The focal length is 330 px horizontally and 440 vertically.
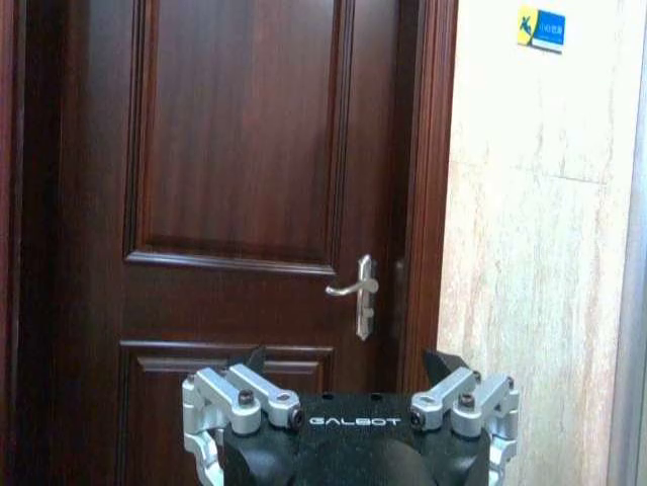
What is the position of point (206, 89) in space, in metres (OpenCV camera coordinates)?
(-0.255, -0.246, 0.682)

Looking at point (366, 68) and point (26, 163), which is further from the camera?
point (366, 68)

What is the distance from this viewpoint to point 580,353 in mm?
759

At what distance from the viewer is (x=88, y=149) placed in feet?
2.097

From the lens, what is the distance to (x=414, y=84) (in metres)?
0.687

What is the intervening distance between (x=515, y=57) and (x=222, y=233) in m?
0.696

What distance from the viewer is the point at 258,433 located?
0.452 feet

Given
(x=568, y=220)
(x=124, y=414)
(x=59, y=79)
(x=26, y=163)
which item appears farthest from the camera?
(x=568, y=220)

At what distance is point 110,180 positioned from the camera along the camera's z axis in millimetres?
650

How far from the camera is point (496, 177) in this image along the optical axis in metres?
0.711

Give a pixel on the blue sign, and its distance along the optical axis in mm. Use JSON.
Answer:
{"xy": [542, 27], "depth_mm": 724}

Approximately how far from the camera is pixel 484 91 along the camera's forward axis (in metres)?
0.701

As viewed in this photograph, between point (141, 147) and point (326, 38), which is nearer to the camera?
point (141, 147)

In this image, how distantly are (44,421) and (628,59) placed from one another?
54.38 inches

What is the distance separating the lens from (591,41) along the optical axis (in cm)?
74.9

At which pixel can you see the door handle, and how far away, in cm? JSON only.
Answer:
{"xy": [360, 294], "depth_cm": 74.1}

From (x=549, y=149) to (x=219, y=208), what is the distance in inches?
29.00

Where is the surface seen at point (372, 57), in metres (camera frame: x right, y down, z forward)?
(0.100, -0.325, 0.748)

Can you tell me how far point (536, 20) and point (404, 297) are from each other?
545 mm
